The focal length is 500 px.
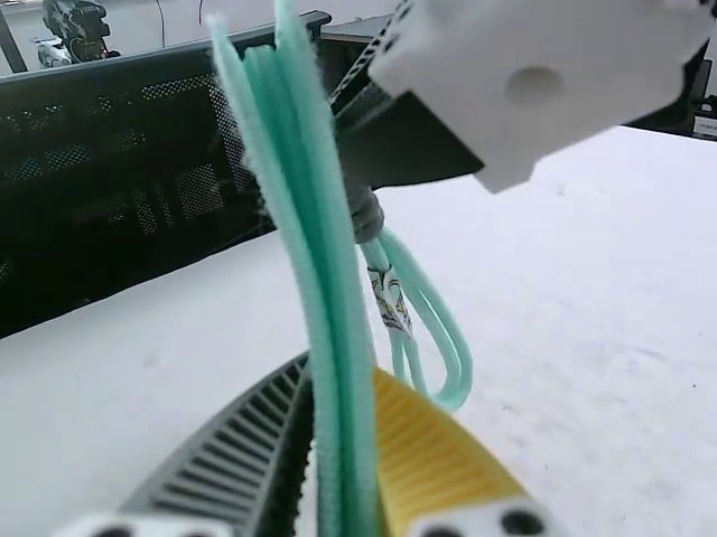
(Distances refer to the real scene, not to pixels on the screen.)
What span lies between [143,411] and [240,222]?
13.43 inches

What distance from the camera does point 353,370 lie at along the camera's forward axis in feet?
0.352

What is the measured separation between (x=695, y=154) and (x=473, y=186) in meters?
0.251

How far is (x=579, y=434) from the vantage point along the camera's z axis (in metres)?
0.274

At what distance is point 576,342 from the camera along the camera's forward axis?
33.5 centimetres

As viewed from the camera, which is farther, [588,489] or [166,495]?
[588,489]

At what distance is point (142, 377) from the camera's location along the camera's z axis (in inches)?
14.42

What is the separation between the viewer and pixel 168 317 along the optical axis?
42.9 centimetres

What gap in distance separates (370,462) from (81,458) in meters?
0.278

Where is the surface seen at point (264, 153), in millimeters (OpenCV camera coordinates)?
(-19, -23, 104)

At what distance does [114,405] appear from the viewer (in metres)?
0.345

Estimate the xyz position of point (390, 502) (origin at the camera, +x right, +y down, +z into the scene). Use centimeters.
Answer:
(0.6, 4.3, 9.1)

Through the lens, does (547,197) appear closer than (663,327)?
No

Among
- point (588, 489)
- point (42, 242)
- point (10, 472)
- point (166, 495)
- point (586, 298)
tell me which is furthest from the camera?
point (42, 242)

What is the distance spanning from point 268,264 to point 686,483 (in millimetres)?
360

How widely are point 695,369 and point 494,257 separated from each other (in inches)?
6.91

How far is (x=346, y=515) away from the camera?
10.5 centimetres

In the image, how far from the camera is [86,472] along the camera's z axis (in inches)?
11.72

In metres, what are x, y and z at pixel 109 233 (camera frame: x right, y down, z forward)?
(-0.270, -0.036, 0.547)

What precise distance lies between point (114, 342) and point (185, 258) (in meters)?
0.217

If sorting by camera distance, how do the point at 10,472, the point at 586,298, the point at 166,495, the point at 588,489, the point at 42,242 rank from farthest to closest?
the point at 42,242 > the point at 586,298 > the point at 10,472 > the point at 588,489 > the point at 166,495

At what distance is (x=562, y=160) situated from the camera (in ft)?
1.995

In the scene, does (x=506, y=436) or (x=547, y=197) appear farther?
(x=547, y=197)
